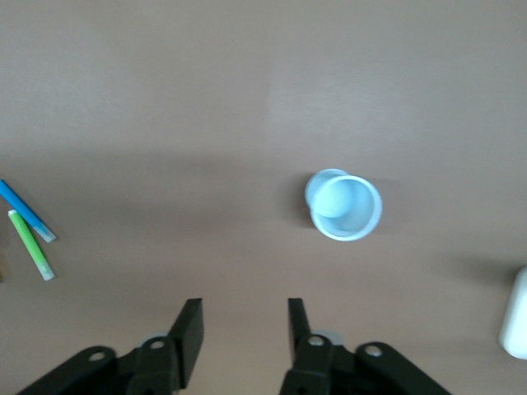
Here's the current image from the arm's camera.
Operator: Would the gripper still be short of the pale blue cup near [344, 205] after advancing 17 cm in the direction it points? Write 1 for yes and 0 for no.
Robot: 1
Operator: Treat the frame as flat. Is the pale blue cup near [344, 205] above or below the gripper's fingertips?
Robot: The pale blue cup near [344, 205] appears above the gripper's fingertips in the frame.
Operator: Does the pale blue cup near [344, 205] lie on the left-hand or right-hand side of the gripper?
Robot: That's right.
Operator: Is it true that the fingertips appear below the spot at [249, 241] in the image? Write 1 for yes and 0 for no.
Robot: 1.
